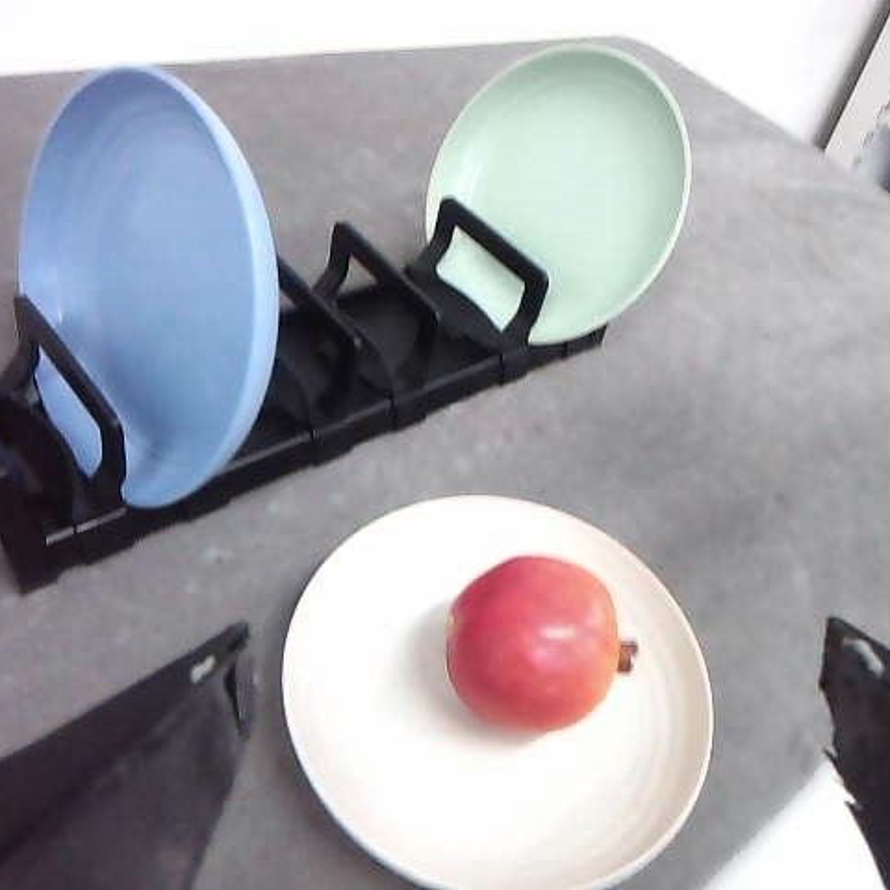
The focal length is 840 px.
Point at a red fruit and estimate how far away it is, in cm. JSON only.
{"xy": [536, 649], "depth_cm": 35.8}
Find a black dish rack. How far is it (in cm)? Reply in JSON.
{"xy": [375, 356], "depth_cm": 52.3}
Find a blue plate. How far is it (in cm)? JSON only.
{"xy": [143, 241], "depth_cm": 43.6}
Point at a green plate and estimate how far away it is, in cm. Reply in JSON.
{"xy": [568, 152], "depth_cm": 60.6}
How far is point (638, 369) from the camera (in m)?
0.631
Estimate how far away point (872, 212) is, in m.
0.937
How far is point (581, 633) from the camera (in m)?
0.367
